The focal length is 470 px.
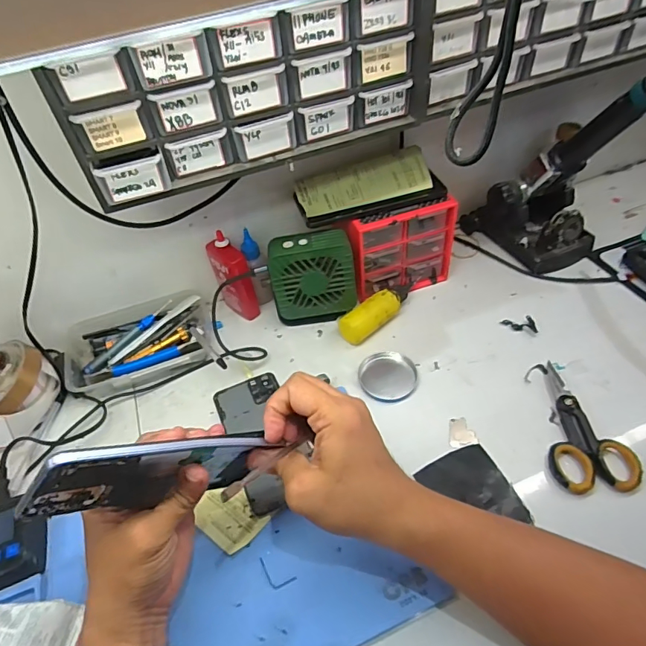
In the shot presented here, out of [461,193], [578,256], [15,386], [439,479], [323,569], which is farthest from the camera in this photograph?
[461,193]

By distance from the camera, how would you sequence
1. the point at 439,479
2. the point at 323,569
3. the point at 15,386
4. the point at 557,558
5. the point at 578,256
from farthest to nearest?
the point at 578,256 > the point at 15,386 > the point at 439,479 > the point at 323,569 > the point at 557,558

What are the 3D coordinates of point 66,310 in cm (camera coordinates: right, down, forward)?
(-30.4, -1.5, 55.2)

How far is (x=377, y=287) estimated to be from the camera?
2.009 ft

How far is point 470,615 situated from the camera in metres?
0.356

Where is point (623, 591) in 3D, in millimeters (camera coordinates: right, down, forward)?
(197, 176, 306)

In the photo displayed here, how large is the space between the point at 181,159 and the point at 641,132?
2.477 feet

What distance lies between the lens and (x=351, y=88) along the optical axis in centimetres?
39.0

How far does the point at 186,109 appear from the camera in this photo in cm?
35.3

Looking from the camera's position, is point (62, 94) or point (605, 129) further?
point (605, 129)

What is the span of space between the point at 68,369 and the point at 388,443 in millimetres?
362

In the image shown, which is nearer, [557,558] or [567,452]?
[557,558]

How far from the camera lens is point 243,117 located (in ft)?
1.220

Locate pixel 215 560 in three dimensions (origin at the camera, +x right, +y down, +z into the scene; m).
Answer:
(-0.092, 0.203, 0.397)

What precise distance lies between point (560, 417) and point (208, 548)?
0.357 m

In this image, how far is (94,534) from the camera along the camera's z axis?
0.309 m

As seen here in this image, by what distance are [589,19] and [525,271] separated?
28.4 centimetres

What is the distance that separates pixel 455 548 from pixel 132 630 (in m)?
0.217

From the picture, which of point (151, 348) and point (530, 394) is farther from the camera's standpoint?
point (151, 348)

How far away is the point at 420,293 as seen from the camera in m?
0.604

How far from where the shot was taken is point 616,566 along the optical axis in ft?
1.053

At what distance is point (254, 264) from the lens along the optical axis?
577 millimetres

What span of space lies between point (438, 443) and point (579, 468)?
4.96 inches
